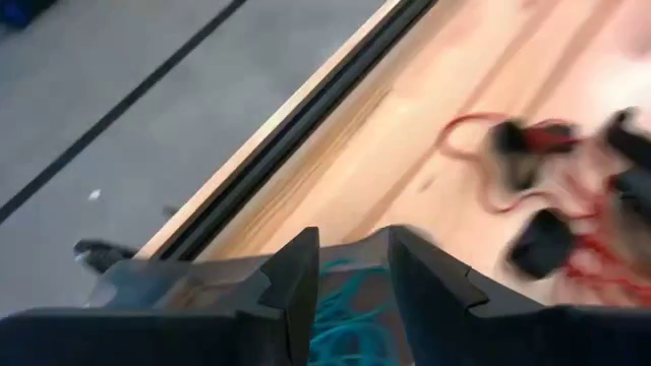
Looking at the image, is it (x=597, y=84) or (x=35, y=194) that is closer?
(x=597, y=84)

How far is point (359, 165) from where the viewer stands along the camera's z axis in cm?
27.7

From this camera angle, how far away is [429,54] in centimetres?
30.7

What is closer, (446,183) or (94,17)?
(446,183)

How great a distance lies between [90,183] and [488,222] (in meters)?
1.640

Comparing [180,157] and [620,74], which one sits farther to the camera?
[180,157]

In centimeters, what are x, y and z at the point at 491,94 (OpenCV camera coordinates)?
(14.1, -7.9, 28.1)

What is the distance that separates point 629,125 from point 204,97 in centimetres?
150.6

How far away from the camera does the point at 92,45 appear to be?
1754 mm

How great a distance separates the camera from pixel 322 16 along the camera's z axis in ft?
5.021

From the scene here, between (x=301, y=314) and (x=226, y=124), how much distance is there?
142.1 cm

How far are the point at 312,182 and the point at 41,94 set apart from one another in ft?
6.813

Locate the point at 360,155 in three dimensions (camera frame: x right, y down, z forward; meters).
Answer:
(0.028, -0.026, 0.280)

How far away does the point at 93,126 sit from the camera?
5.039 feet

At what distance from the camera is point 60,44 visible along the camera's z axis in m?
1.800

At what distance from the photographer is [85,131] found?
1.531 meters

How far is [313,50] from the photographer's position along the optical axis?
4.792 ft

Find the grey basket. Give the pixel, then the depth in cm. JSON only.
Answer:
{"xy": [346, 305], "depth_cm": 23.3}
